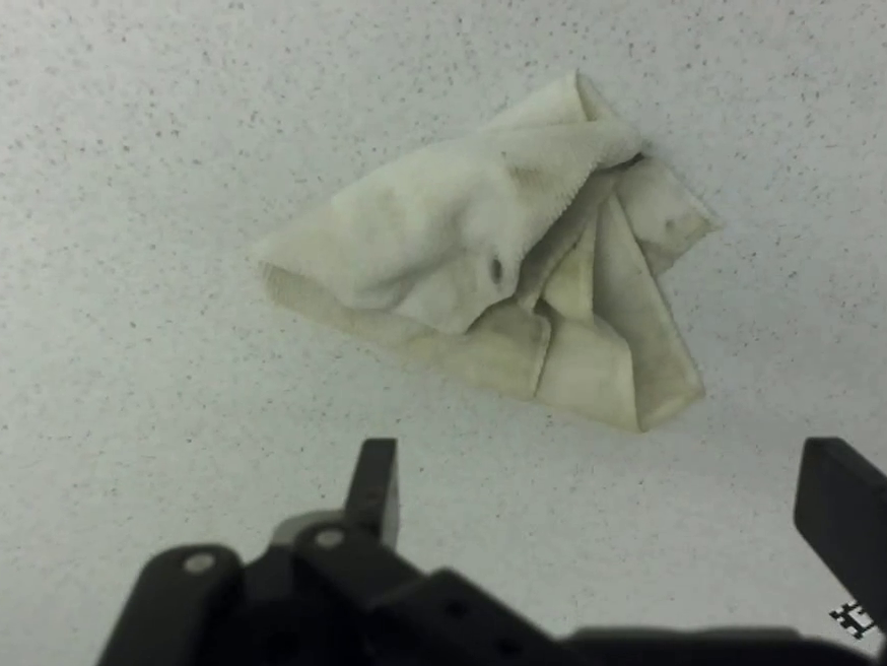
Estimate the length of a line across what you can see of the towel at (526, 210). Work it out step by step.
Actual size ≈ 14.6 cm
Edges: (456, 379), (582, 77)
Size in pixels = √((582 − 456)² + (379 − 77)²) = 327 px
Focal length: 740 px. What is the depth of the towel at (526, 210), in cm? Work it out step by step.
Depth = focal length × actual size ÷ size in pixels = 740 × 14.6 ÷ 327 = 33.0 cm
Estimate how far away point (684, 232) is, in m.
0.337
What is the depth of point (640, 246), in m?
0.339
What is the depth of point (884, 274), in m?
0.354
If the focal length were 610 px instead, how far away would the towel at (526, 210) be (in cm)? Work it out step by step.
Depth = focal length × actual size ÷ size in pixels = 610 × 14.6 ÷ 327 = 27.2 cm
